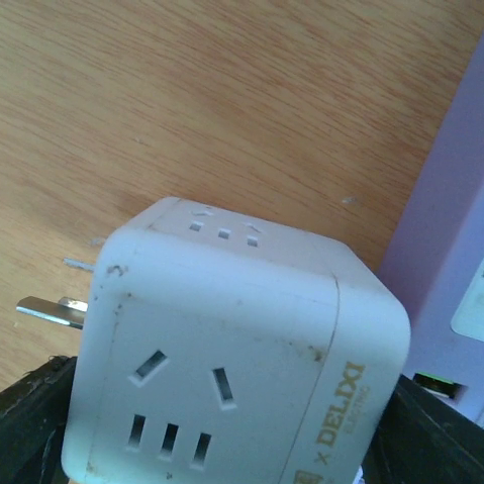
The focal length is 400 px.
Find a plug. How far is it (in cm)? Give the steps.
Pixel: (227, 365)
Endpoints: (82, 333), (395, 385)
Size in pixels = √((395 − 82)² + (385 − 333)²) = 317 px
True size ≈ 5.7 cm
Distance = focal length × true size / size in pixels = 400 × 5.7 / 317 = 7.2 cm
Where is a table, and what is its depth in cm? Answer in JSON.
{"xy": [97, 121], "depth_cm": 11.7}
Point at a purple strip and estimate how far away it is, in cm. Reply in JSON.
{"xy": [470, 232], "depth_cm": 8.6}
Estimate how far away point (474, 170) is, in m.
0.088
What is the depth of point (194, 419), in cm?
7.2
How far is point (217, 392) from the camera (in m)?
0.070
